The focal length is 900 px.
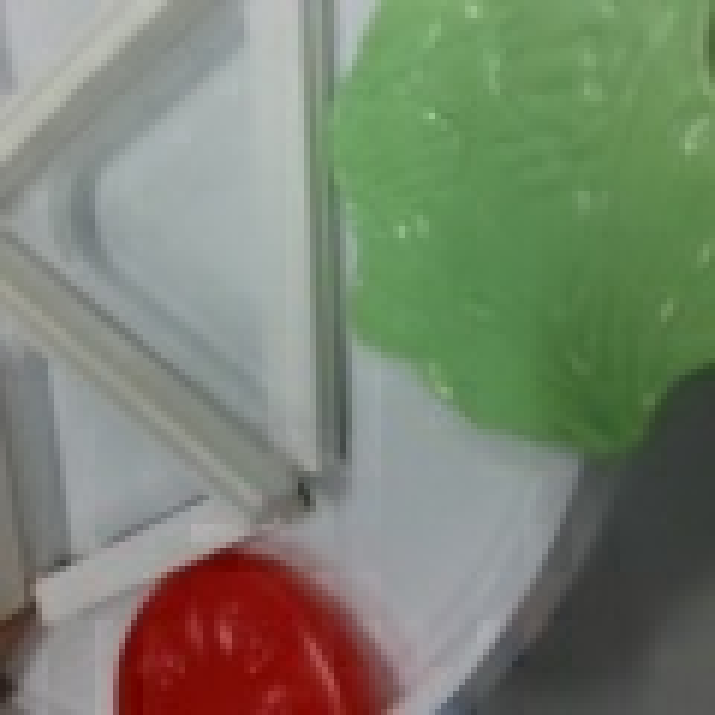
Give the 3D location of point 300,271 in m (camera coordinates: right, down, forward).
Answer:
(-0.014, -0.019, 0.149)

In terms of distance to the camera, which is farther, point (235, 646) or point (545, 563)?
point (235, 646)

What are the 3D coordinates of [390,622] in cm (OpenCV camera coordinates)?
(0.1, 4.5, 17.0)

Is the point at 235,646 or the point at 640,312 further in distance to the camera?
the point at 235,646

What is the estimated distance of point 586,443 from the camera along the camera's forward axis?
12.7 centimetres

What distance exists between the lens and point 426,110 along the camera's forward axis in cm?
13.2

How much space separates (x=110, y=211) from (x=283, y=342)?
5.0 cm

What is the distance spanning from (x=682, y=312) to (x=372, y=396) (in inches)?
2.38

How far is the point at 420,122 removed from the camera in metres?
0.133

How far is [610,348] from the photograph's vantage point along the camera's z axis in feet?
0.398

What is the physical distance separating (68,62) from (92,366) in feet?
0.168

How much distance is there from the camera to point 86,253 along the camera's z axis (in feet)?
0.586

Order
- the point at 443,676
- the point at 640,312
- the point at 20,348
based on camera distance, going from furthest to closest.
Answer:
the point at 20,348 → the point at 443,676 → the point at 640,312

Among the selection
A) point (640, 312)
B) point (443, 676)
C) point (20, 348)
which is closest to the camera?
point (640, 312)

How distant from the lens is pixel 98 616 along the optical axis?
0.212 m

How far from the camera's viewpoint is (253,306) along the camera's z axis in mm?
165

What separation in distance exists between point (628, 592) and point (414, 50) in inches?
3.80

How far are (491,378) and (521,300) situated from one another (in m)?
0.013

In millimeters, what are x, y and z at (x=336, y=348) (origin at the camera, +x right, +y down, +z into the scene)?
(-9, -7, 158)

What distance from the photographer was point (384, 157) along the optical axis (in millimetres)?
139

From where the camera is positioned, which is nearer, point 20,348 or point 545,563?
point 545,563

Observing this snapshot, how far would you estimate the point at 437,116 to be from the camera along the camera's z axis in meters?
0.131

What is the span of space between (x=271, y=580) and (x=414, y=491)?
3.8cm
